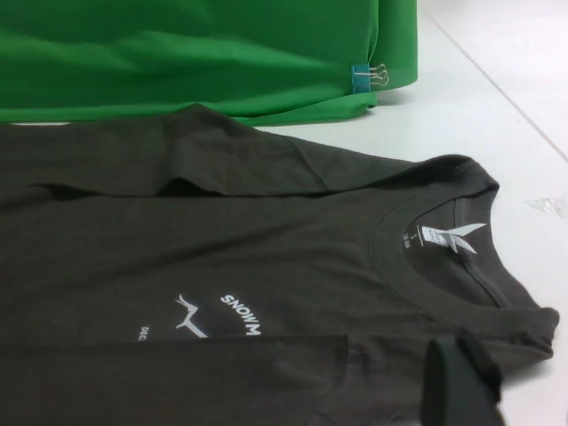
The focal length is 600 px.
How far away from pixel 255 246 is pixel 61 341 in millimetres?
144

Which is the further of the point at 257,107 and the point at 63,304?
the point at 257,107

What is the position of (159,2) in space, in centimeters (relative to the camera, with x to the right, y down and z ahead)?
(-10.7, -18.1, 52.4)

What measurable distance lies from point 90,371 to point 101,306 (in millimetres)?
55

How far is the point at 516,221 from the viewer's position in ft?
1.461

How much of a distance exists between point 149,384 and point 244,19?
0.354 m

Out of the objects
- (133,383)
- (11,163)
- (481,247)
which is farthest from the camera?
(11,163)

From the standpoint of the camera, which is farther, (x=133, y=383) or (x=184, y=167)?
(x=184, y=167)

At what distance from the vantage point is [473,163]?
18.55 inches

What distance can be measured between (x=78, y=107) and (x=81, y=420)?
37.6 cm

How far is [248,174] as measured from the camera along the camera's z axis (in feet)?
1.679

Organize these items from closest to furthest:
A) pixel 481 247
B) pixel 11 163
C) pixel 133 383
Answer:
pixel 133 383, pixel 481 247, pixel 11 163

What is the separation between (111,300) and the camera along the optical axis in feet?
1.232

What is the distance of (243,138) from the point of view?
1.829 ft

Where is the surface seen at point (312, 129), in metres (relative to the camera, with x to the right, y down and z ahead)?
(0.027, -0.079, 0.575)

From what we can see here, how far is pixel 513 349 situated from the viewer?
329mm

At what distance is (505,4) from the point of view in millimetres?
924

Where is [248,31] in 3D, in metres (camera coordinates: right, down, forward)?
(-0.032, -0.167, 0.557)

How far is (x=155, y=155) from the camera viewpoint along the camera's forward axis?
54.1cm

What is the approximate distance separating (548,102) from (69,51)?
0.474 metres

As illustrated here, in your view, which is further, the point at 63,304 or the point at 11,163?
the point at 11,163

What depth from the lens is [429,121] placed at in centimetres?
58.4

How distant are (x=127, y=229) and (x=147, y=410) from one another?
0.558 feet
